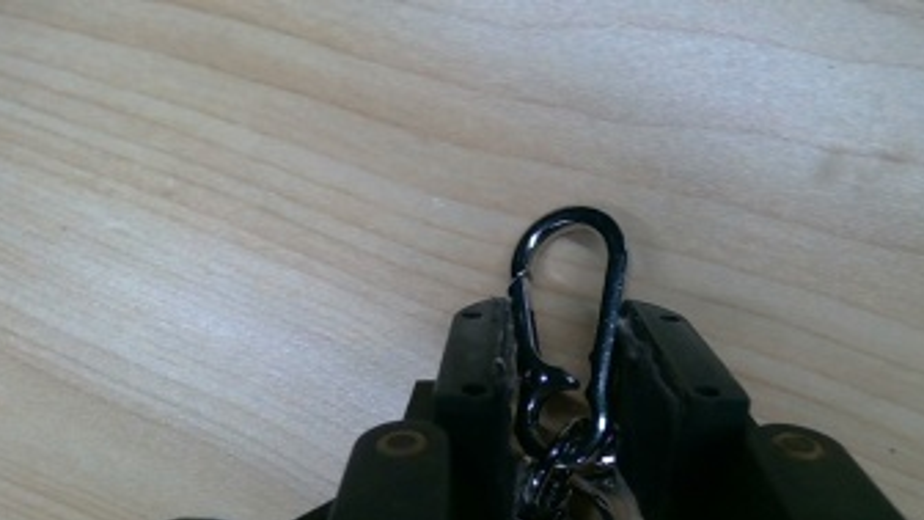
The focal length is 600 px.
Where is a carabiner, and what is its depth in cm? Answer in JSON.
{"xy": [548, 378], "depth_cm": 9.7}
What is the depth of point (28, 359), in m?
0.122
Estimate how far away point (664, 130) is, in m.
0.109
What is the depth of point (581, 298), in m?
0.103
